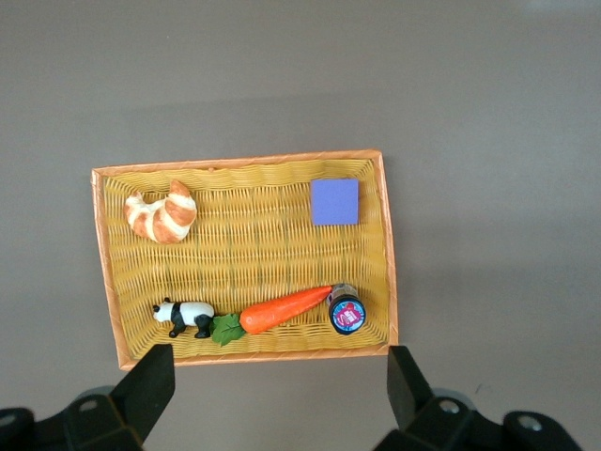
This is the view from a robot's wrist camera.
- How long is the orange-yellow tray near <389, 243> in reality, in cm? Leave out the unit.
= 39.7
